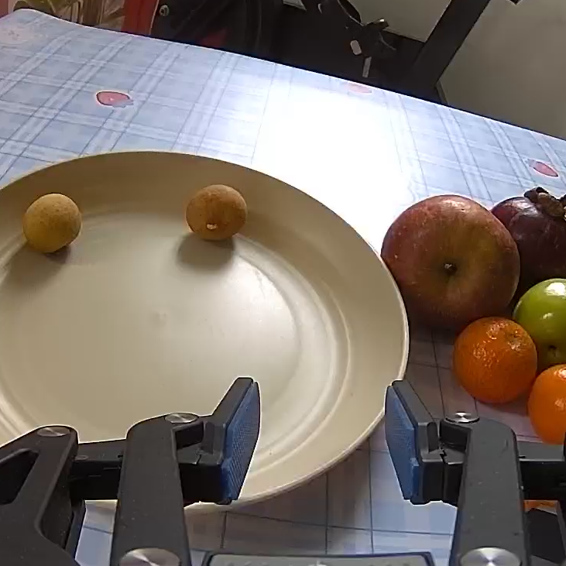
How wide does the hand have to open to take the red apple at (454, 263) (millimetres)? approximately 55 mm
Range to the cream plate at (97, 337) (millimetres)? approximately 219 mm
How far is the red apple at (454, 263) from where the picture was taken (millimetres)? approximately 249 mm
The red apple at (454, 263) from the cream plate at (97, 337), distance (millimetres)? approximately 154 mm
